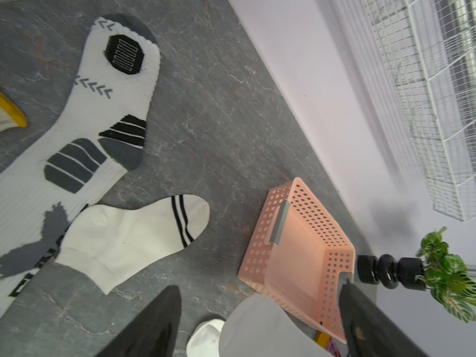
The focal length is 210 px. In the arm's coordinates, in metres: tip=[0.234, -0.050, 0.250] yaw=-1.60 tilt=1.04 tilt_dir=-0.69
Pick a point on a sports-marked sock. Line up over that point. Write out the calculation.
Sports-marked sock: pixel (203, 342)
Spot straight below the gripper: (256, 296)
Offset right in the image ≈ 0.128 m (measured in the arm's xy plane; from this camera angle, the point appears left of the landing spot)
Offset up in the image ≈ -0.111 m
Image right, in the arm's axes = (cos(yaw), sin(yaw)) = (cos(-1.60), sin(-1.60)) = (-0.029, -1.000)
Image up, in the arm's axes = (-sin(yaw), cos(yaw)) = (1.000, -0.029)
Move = offset right × image right + offset up × image up = 0.128 × (-0.029, -1.000) + (-0.111) × (1.000, -0.029) = (-0.115, -0.125) m
Target = tip + move = (0.234, -0.050) + (-0.115, -0.125) = (0.119, -0.175) m
Length of the move = √((-0.115)² + (-0.125)²) = 0.170 m
Already lined up (within 0.02 m)? 0.170 ≥ 0.02, so no
